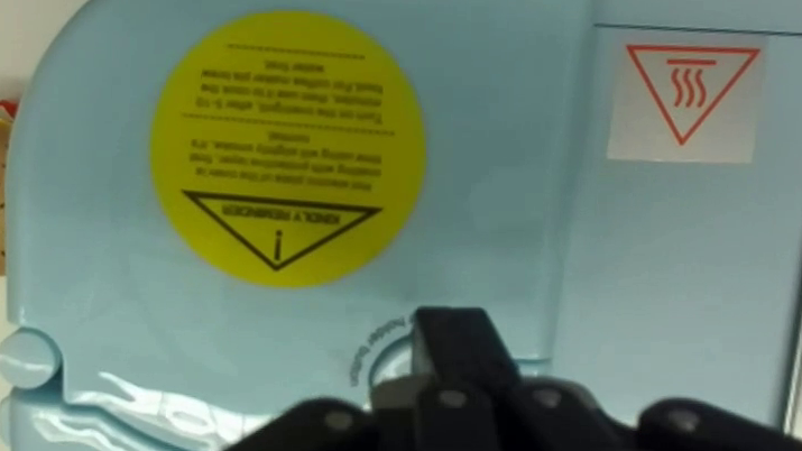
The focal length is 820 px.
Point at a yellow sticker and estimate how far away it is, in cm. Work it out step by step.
Position in the image: (288, 141)
Opposite edges: (287, 11), (287, 286)
Size in pixels = 286 - 11 = 275 px
True size ~ 6.4 cm
Distance from the camera = focal length * true size / size in pixels = 820 * 6.4 / 275 = 19.1 cm
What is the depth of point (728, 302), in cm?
20.6
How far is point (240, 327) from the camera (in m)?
0.20
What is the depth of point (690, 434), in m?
0.12
